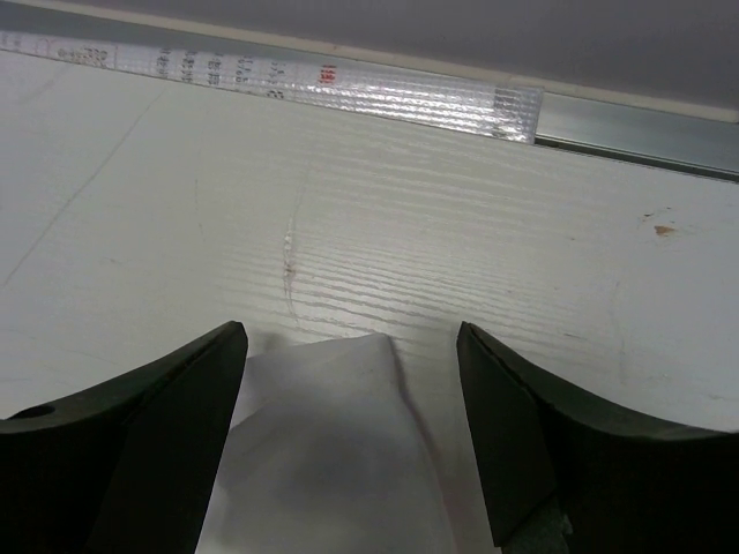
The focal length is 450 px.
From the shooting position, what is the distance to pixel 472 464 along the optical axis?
0.153 metres

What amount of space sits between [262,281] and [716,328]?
15.9cm

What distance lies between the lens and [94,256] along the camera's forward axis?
7.11 inches

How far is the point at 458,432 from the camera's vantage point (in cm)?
15.5

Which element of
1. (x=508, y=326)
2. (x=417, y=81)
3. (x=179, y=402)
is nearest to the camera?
(x=179, y=402)

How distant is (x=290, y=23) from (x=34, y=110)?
11.8 centimetres

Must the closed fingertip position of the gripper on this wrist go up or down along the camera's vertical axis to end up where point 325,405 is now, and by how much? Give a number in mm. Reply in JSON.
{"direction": "down", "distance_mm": 27}

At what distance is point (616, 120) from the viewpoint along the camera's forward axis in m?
0.167

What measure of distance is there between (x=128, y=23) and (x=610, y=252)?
22.0 cm

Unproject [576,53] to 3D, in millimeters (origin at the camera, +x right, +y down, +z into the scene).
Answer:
(77, -86, 167)

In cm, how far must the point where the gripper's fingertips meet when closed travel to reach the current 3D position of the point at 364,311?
1.7

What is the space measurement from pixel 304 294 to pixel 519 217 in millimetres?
83

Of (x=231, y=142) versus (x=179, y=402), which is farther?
(x=231, y=142)

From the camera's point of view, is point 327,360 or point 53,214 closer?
point 327,360

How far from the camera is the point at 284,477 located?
0.159 m

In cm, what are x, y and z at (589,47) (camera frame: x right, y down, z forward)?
(8.1, -8.7, 16.5)

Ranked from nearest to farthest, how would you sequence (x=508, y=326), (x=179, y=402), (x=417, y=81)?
1. (x=179, y=402)
2. (x=508, y=326)
3. (x=417, y=81)

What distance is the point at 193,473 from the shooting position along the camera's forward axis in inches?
4.22

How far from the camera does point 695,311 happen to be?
151mm

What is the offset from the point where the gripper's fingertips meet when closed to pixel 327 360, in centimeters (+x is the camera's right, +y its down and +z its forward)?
(-0.9, 1.1, 1.4)

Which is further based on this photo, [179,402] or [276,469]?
[276,469]

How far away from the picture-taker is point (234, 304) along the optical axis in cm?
17.1

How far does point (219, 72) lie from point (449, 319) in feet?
0.456

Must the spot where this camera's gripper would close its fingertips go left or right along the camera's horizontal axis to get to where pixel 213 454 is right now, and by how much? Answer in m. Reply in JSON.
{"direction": "left", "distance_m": 0.036}

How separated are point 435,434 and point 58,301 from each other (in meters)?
0.156

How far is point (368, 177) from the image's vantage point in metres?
0.172

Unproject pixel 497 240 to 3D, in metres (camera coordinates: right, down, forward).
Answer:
(0.046, -0.016, 0.163)
